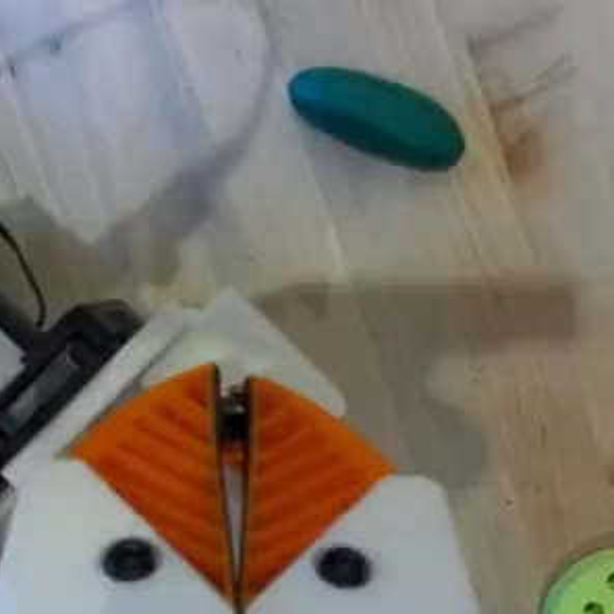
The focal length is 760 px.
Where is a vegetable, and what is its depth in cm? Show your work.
Location: (376, 117)
Opposite edges: (289, 83), (464, 148)
Span in pixels = sqrt((464 - 289)**2 + (148 - 83)**2) = 187 px
Real span ~ 9.1 cm
Distance = focal length * real span / span in pixels = 760 * 9.1 / 187 = 37.0 cm
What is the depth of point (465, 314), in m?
0.394
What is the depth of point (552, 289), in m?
0.388
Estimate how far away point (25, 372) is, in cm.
21.8
